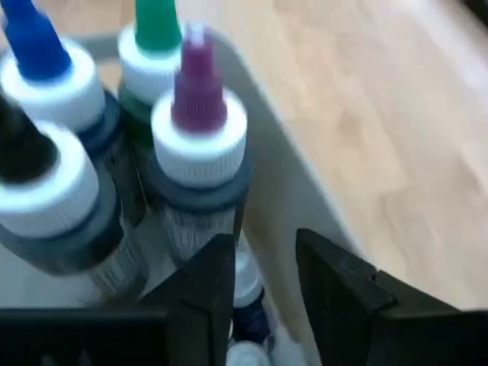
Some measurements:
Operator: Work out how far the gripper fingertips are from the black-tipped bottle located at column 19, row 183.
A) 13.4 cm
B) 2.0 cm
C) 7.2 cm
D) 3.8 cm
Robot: C
